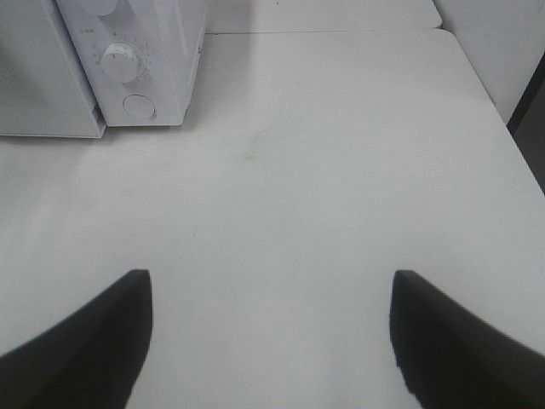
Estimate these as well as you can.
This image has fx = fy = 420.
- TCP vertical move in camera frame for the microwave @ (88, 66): Up.
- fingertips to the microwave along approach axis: 0.377 m.
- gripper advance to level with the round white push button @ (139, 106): 0.399 m.
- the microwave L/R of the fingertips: Left.
